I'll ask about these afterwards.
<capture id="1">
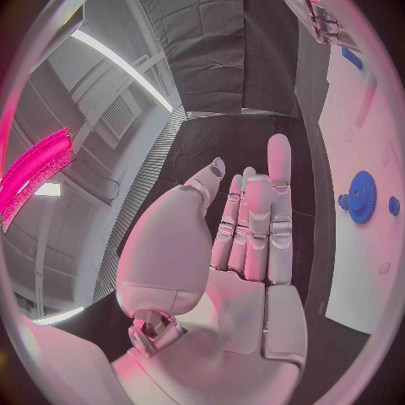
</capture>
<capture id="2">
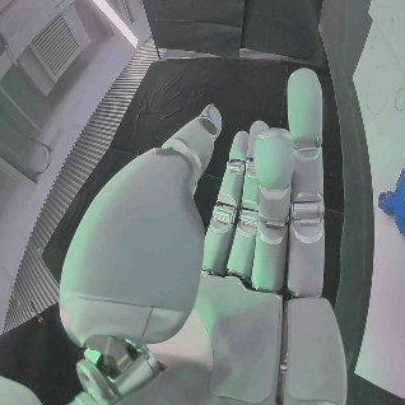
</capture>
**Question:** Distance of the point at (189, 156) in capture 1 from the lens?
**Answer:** 3.5ft

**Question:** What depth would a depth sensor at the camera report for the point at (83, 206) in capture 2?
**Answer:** 2.8ft

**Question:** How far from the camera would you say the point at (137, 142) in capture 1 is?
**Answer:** 5.1ft

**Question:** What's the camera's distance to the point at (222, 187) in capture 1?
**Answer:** 2.7ft

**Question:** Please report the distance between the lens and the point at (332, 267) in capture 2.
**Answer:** 1.9ft

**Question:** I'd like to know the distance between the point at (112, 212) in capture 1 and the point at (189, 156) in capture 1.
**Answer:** 3.5ft

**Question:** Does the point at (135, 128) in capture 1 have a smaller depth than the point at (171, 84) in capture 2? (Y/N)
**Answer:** N

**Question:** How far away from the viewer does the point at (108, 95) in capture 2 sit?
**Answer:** 4.2ft

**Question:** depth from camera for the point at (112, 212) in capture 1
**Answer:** 3.7ft

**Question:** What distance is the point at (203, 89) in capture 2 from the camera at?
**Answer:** 3.3ft

